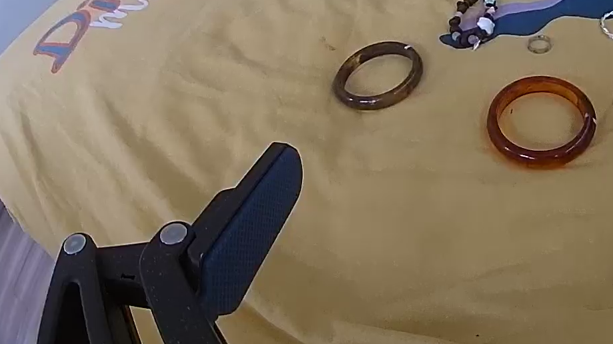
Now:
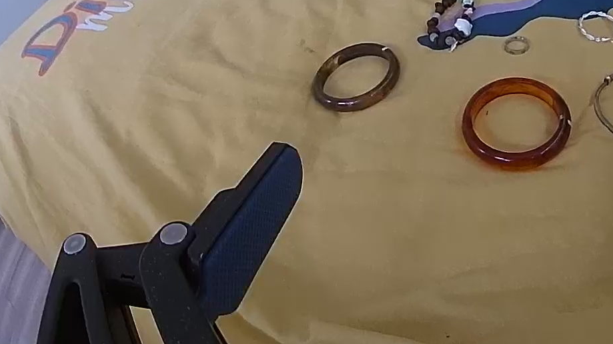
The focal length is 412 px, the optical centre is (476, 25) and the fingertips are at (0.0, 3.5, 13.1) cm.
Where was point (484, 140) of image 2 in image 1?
[510, 138]
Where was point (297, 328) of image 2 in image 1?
[321, 328]
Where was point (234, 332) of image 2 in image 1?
[255, 332]
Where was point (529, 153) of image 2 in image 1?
[554, 151]
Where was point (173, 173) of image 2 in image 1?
[190, 169]
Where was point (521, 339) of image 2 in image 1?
[551, 337]
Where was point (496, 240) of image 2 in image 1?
[524, 238]
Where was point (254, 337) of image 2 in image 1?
[276, 338]
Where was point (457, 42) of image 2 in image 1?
[480, 41]
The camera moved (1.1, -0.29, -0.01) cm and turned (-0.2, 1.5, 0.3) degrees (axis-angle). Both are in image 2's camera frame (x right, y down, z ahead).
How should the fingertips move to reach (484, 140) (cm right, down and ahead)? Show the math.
Match in image 1: (510, 138)
Lens distortion: small
With the camera's turn undone = (510, 138) rotated by (0.2, -1.5, -0.3) degrees = (500, 136)
Parallax in x = 500 − 484 = 16 px
Pixels from centre = 500 − 476 = 24 px
Depth = (focal length × move right − pixels from centre × move ahead) ÷ parallax = (412 × 1.1 − 24 × (-0.01)) ÷ 16 = (453.2 − (-0.24)) ÷ 16 = 453.44 ÷ 16 = 28.3 cm
Right of the camera ≈ 0.6 cm
Down from the camera ≈ 8.1 cm
Offset = (right, down, depth) − fingertips = (0.6, 8.1, 28.3) − (0.0, 3.5, 13.1) = (0.6, 4.6, 15.2) cm
Would closing now pinch that exact spot? no
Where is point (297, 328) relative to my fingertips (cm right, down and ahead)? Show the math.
Match in image 1: (321, 328)
Lens distortion: too large to triangulate
Estimated depth ≈ 15.9 cm
Right of the camera ≈ -9.5 cm
Down from the camera ≈ 16.1 cm
Offset = (right, down, depth) − fingertips = (-9.5, 16.1, 15.9) − (0.0, 3.5, 13.1) = (-9.5, 12.6, 2.8) cm
Would closing now pinch that exact spot? no
